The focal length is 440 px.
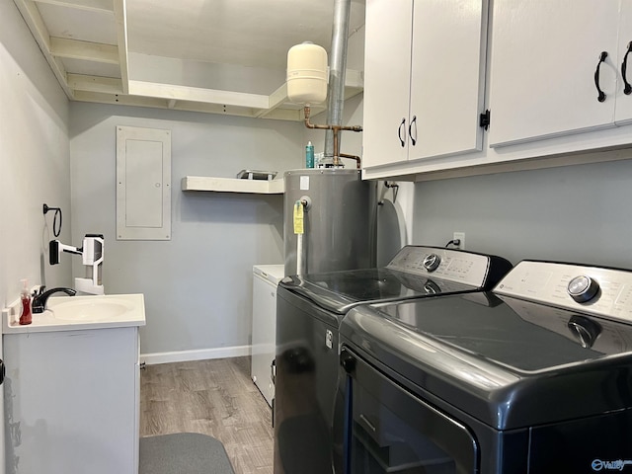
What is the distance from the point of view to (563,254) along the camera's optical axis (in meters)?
1.41

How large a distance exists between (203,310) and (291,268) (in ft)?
5.68

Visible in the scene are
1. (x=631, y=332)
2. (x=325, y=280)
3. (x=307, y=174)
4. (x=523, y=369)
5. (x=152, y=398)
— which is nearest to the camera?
(x=523, y=369)

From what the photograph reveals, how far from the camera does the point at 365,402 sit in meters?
1.09

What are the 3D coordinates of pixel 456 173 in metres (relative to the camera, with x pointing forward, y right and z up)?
(1.88, 0.60, 0.27)

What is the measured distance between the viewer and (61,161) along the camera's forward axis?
118 inches

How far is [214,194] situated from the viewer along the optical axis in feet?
12.3

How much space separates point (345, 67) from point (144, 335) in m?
2.64

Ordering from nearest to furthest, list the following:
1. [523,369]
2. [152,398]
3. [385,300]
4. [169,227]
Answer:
[523,369] < [385,300] < [152,398] < [169,227]

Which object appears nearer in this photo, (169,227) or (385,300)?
(385,300)

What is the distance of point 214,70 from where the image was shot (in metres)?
3.63

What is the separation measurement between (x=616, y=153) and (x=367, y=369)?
91 centimetres

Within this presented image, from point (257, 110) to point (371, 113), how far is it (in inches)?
76.0

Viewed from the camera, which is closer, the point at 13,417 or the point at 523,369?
the point at 523,369

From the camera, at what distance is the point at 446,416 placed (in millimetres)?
777

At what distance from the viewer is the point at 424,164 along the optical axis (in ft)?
5.42

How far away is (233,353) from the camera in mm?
3910

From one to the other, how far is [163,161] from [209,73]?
0.81 meters

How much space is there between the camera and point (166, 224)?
143 inches

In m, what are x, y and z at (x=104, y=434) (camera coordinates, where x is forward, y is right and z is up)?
(1.89, -0.91, -0.85)

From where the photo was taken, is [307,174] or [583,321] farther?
[307,174]

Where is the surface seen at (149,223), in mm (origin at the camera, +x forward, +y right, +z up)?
(3586, -1350, 108)

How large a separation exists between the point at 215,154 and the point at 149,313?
143 cm
